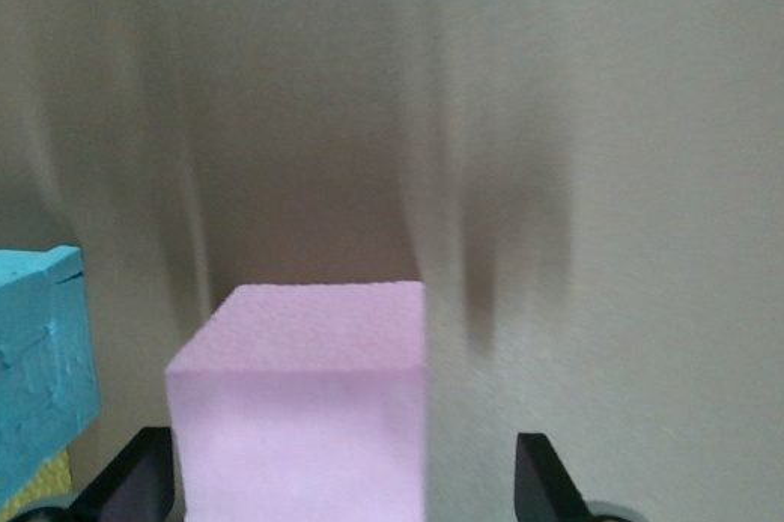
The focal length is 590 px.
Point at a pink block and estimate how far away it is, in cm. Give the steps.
Position in the image: (295, 393)
Edge pixels: (178, 441), (423, 439)
Apparent size = √((423 − 178)² + (441 − 439)²) = 245 px
Real size ≈ 5.2 cm
Depth = focal length × real size ÷ apparent size = 590 × 5.2 ÷ 245 = 12.5 cm
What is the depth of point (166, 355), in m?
0.195
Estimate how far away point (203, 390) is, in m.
0.121
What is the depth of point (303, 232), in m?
0.182
